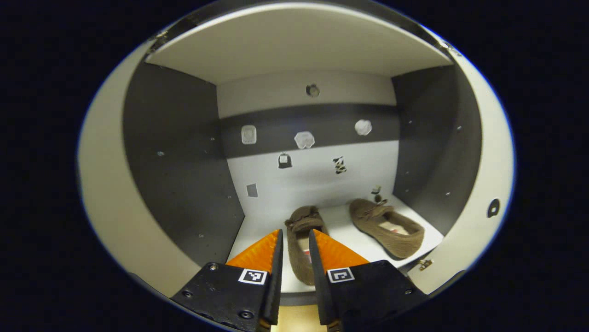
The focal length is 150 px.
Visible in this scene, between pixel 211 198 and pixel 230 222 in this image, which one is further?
pixel 230 222

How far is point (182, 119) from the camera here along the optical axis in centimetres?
17.5

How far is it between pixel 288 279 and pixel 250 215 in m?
0.259

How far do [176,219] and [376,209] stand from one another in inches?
13.58

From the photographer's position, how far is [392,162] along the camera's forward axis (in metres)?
0.375

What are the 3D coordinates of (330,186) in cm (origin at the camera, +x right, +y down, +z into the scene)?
(9.9, 5.5, 39.2)

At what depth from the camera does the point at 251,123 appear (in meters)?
0.331

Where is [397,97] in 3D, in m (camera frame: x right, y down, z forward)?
(0.299, -0.234, 0.297)

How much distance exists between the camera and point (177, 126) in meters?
0.165

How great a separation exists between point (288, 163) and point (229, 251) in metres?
0.286

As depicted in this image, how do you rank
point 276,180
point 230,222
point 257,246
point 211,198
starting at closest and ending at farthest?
1. point 257,246
2. point 211,198
3. point 230,222
4. point 276,180

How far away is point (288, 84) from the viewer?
0.303 m

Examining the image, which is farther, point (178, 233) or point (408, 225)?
point (408, 225)

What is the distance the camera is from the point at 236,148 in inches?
13.69

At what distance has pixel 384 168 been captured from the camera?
1.249 ft

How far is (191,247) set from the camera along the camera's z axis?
151 mm

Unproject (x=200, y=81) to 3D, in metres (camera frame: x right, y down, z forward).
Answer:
(-0.198, -0.208, 0.211)

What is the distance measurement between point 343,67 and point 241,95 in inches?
10.56

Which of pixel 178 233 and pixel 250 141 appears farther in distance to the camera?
pixel 250 141

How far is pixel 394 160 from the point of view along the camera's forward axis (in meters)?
0.372

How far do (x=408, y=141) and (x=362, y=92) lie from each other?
0.641ft

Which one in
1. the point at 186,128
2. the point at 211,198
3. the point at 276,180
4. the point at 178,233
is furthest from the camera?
the point at 276,180

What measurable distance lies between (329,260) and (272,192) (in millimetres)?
319
